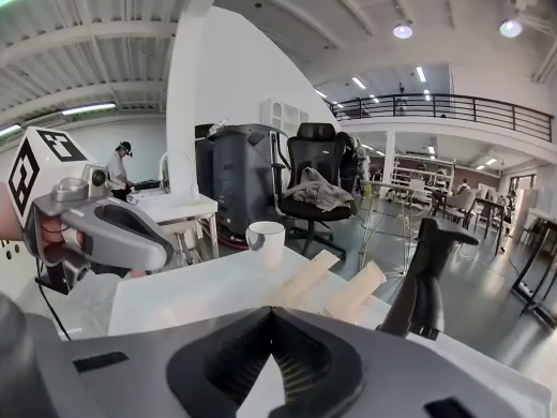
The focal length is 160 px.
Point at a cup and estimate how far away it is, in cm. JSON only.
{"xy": [265, 243], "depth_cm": 31.0}
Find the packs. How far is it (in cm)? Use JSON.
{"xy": [306, 277], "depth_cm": 30.1}
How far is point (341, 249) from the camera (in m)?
1.286
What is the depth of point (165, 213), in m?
0.741
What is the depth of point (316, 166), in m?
1.393
